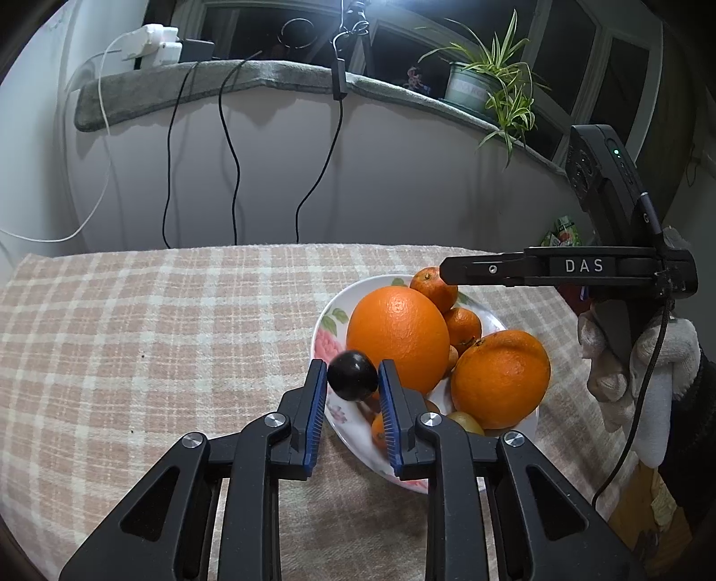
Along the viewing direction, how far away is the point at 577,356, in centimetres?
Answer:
about 27.1 centimetres
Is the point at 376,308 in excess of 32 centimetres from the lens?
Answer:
nope
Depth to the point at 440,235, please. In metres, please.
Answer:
about 0.593 metres
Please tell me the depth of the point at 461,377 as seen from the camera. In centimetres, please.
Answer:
about 16.2 centimetres
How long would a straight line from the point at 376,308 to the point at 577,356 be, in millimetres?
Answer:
about 317 millimetres
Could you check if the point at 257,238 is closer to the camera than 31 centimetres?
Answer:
nope
